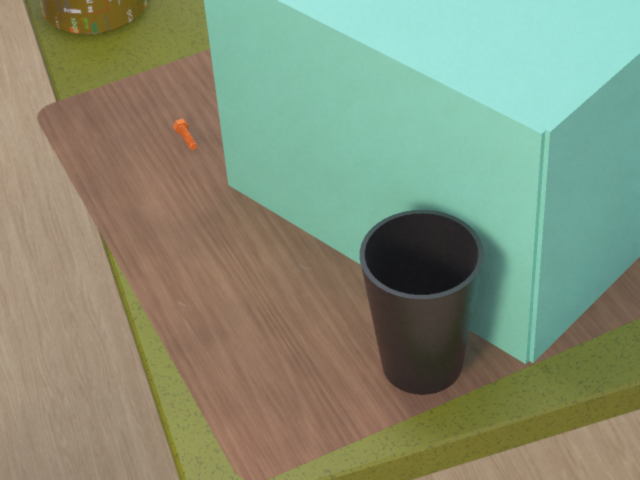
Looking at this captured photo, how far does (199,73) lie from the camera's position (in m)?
1.162

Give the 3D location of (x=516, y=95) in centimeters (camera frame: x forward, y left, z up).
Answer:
(82.9, -10.8, 7.9)

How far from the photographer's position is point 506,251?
0.889 meters

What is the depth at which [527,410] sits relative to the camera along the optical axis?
91.7cm

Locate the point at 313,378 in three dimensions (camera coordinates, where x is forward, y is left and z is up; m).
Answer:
(0.943, 0.004, -0.087)

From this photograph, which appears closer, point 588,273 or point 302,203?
point 588,273

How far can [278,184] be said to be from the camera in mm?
1024

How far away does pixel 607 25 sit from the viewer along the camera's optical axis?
0.868 metres

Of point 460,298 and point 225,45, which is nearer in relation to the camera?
point 460,298

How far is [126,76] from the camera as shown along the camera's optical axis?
1.164 m

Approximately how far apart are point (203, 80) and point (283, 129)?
194 millimetres

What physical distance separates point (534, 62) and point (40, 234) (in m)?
1.622

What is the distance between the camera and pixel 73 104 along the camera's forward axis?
1.143 m

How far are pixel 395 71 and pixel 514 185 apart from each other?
94 mm

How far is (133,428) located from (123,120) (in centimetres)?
103.0

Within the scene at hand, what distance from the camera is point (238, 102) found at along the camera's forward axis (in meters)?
0.999

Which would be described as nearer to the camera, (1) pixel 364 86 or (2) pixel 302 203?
(1) pixel 364 86
